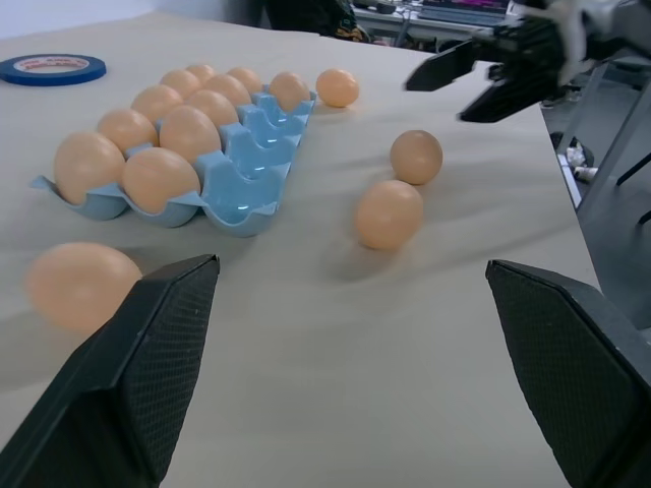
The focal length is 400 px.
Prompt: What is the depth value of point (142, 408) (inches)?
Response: Roughly 2.4 in from the viewpoint.

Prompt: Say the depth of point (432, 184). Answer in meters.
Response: 0.325 m from the camera.

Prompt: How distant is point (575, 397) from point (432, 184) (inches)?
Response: My estimate is 10.7 in.

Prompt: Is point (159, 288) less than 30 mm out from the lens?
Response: Nope

